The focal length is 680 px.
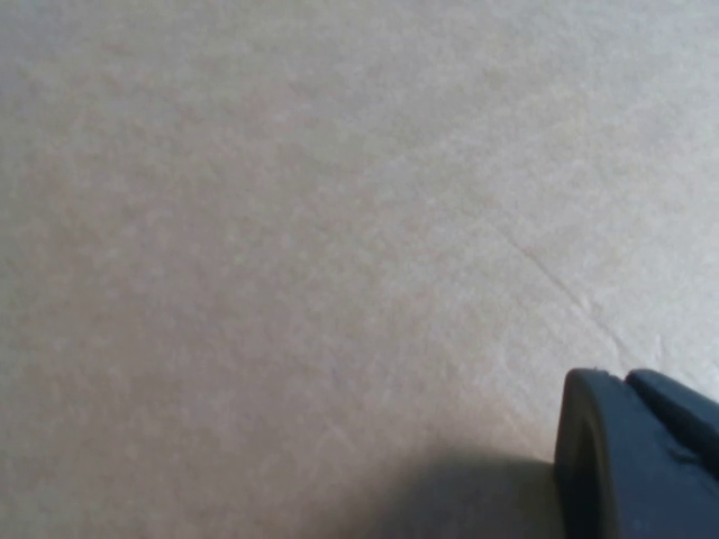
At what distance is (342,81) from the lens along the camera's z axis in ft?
0.550

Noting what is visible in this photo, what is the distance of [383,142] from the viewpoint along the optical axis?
159mm

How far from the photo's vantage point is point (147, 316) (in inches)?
4.70

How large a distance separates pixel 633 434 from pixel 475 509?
0.033 m

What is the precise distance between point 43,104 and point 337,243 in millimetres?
66

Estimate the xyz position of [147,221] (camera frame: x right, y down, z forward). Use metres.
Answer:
(-0.039, -0.011, 0.130)

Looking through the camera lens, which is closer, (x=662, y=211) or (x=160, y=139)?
(x=160, y=139)

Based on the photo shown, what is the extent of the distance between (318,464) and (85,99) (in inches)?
3.55

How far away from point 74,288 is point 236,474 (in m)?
0.043

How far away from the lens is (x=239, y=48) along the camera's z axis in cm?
16.5

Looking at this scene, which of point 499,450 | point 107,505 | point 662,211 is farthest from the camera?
point 662,211

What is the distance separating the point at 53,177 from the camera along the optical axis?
5.15 inches

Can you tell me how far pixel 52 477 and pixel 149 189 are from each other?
0.190 ft

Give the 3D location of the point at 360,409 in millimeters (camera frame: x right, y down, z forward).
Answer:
(1, 23, 120)

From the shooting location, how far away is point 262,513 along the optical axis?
4.16 inches

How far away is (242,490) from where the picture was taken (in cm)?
10.7

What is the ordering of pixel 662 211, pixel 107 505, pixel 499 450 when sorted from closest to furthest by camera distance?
1. pixel 107 505
2. pixel 499 450
3. pixel 662 211

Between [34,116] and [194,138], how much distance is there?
3.1 centimetres

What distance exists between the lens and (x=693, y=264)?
0.163m

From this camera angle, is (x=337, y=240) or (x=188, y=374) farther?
(x=337, y=240)

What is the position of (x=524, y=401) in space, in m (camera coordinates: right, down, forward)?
(0.033, 0.023, 0.130)

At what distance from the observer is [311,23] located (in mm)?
177

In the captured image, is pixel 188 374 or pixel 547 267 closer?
pixel 188 374
